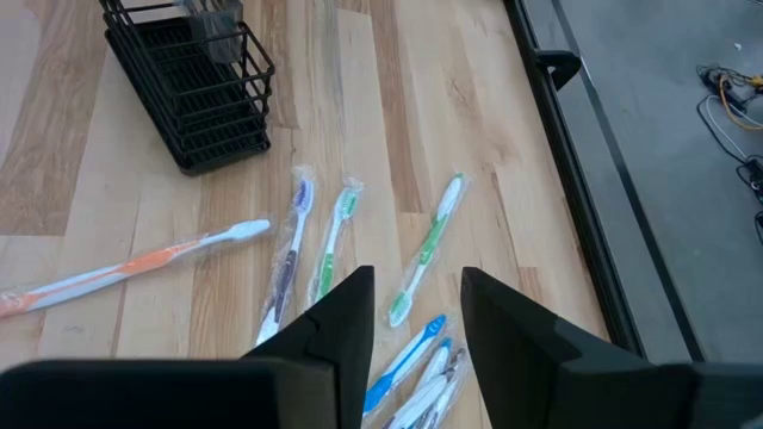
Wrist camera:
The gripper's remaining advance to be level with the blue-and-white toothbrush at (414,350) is 16.7 cm.
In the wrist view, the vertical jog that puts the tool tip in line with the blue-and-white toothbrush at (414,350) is 16.4 cm down.
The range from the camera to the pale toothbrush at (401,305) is 33.7 cm.
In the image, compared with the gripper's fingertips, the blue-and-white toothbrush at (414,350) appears lower.
